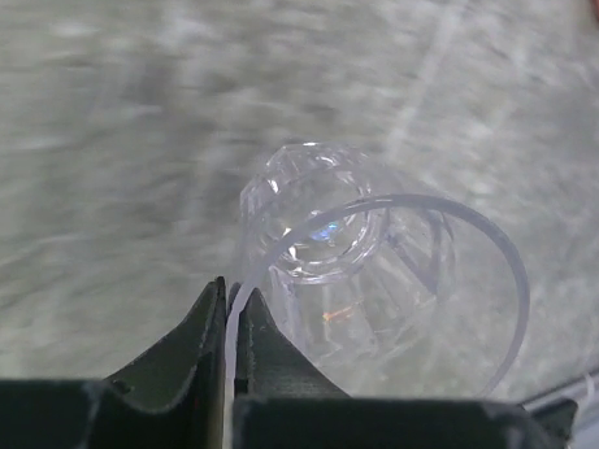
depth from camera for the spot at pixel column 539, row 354 18.7 inches.
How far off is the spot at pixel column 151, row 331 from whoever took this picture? 9.7 inches.
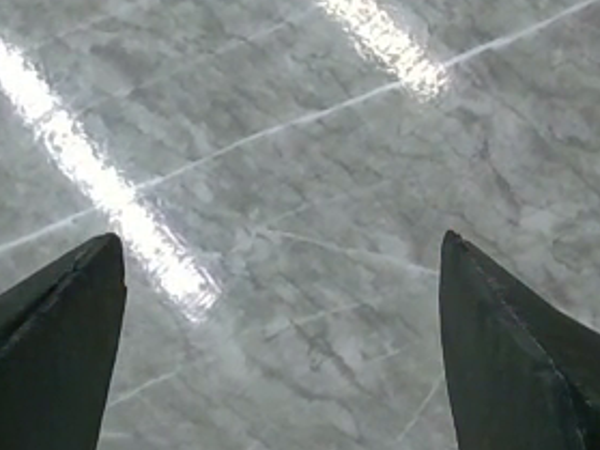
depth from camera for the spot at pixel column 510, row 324 4.0 inches.
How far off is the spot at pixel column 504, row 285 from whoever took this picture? 4.6 inches.
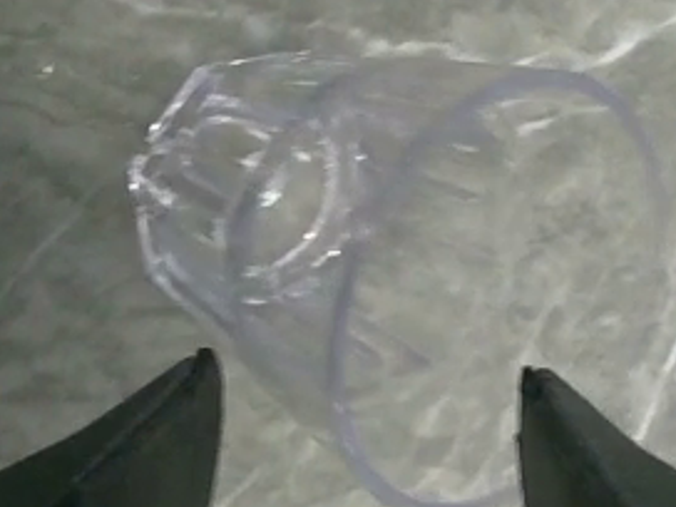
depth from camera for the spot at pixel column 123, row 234 8.8 inches.
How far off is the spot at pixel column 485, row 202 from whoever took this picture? 11.4 inches.
